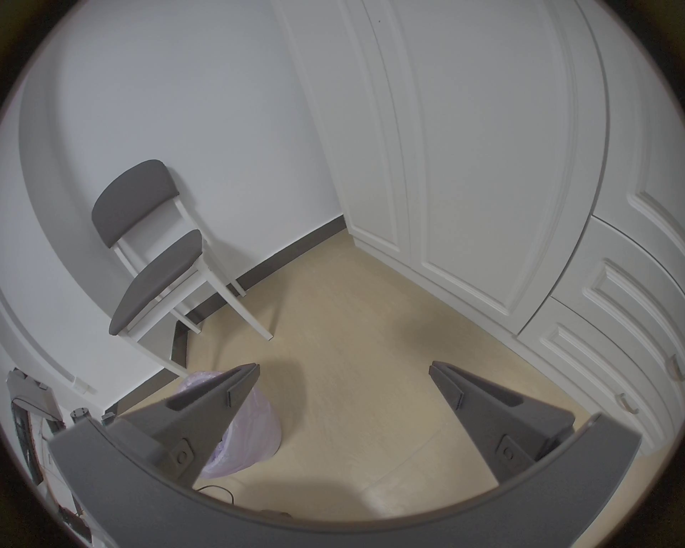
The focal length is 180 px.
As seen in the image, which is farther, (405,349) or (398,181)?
(405,349)

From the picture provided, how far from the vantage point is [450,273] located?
483 mm

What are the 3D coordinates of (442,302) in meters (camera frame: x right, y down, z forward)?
(0.355, 0.099, 0.598)

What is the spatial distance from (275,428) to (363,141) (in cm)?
81.2

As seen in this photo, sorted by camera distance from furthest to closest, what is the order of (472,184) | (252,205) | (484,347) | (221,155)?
1. (252,205)
2. (221,155)
3. (484,347)
4. (472,184)

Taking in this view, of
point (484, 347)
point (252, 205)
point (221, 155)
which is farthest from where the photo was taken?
point (252, 205)

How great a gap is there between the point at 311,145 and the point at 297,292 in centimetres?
72.2

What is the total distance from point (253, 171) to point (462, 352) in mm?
1050

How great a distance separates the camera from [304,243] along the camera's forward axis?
1.037 meters

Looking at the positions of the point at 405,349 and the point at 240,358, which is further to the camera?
the point at 240,358

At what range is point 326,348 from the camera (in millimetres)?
595

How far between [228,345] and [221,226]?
536 millimetres

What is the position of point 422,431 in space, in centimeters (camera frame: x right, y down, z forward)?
(19.8, 38.8, 34.8)

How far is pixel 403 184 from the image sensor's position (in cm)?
44.5

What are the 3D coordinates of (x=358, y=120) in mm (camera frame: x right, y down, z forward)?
(45, -424, 416)

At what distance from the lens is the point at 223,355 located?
668 millimetres

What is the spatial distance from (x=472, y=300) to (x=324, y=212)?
0.847 m

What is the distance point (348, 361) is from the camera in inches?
21.43

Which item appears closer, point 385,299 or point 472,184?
point 472,184

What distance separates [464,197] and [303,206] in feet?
2.584

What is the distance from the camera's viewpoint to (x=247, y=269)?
0.909m

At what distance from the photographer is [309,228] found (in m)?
1.016

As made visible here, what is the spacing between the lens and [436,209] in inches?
15.94
